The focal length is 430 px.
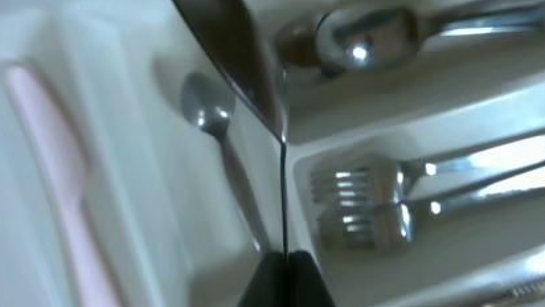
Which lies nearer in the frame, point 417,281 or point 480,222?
point 417,281

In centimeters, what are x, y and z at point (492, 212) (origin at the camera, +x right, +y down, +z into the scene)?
(15.0, 4.0, 28.8)

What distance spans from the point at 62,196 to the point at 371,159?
190 millimetres

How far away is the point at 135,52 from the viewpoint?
25.4cm

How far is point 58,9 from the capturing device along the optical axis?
8.08 inches

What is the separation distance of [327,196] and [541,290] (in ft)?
0.60

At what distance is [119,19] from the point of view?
24.2 cm

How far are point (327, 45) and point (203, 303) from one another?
0.591ft

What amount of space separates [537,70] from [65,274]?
12.13 inches

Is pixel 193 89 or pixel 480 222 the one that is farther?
pixel 480 222

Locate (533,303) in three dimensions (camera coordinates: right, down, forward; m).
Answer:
(0.193, 0.111, 0.315)

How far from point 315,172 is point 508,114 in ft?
0.47

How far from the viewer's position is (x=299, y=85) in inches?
10.41

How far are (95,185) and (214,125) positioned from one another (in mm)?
79

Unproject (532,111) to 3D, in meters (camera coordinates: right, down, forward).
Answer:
(0.184, -0.029, 0.293)

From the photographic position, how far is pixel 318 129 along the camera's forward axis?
0.787ft

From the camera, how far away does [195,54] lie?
0.850 ft

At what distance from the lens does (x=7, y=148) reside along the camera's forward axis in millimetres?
254

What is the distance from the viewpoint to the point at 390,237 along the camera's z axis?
280 millimetres

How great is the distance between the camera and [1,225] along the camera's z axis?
261mm

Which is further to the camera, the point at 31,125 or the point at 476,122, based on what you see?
the point at 476,122
